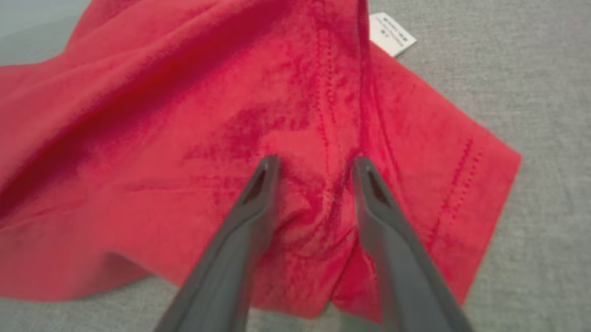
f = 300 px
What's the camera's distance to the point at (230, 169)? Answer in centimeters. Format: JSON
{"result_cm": 12.2}
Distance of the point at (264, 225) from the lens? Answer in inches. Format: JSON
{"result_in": 3.5}
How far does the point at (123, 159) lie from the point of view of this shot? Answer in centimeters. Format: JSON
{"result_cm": 13.5}
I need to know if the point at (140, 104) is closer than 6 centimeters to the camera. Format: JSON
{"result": false}
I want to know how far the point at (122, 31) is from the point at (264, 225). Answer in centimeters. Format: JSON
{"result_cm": 11.2}
